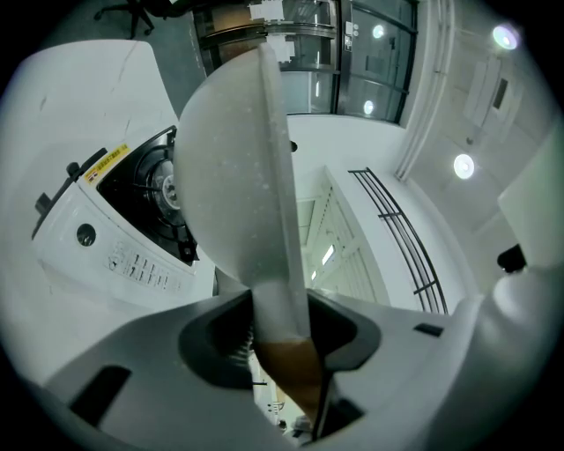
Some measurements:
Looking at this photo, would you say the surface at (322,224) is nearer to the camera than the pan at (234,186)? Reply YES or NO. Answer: NO
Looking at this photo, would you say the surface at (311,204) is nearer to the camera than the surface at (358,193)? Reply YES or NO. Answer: NO
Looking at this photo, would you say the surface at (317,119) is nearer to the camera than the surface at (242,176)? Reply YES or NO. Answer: NO
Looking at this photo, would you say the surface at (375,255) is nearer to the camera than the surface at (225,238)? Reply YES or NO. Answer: NO
